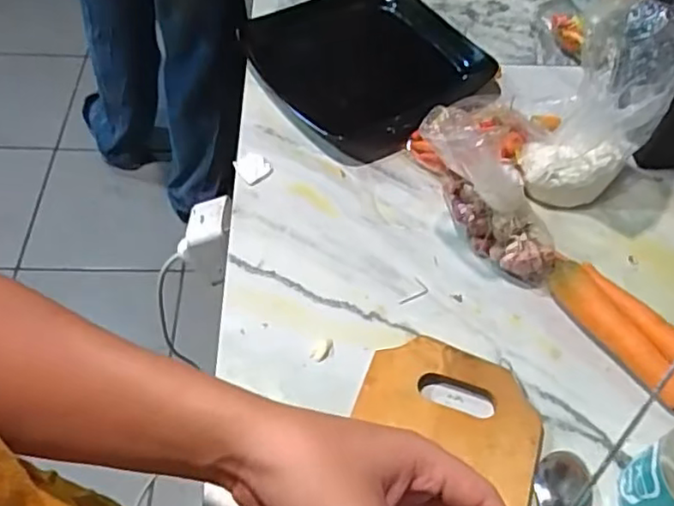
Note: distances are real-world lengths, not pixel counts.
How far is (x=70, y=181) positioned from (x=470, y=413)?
64.32 inches

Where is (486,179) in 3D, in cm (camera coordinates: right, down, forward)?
(12.2, -6.0, 52.5)

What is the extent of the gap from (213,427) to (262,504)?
4.2 centimetres

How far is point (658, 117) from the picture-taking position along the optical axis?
0.58m

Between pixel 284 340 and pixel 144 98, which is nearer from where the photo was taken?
pixel 284 340

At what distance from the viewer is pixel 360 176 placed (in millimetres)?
621

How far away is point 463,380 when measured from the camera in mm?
497

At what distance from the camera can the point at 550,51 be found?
741mm

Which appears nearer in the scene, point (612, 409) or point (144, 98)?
point (612, 409)

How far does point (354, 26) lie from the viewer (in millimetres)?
731

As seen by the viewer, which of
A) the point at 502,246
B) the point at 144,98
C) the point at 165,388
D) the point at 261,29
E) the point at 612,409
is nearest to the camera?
the point at 165,388

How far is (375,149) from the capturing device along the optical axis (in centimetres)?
63.3

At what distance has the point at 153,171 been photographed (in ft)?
5.82

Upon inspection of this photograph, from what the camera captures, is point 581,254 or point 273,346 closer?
point 273,346

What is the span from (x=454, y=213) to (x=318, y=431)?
12.43 inches

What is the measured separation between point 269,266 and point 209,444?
26.3 cm

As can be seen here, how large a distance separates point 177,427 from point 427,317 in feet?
0.89

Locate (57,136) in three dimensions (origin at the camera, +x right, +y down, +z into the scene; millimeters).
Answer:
(-795, -331, 1822)

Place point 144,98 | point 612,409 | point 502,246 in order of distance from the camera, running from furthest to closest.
point 144,98 > point 502,246 > point 612,409

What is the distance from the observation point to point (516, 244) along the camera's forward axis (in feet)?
1.78

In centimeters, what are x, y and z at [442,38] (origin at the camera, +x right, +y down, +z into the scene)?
(12.0, -24.4, 72.7)

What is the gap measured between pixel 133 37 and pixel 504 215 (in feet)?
3.47

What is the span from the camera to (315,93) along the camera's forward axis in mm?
688
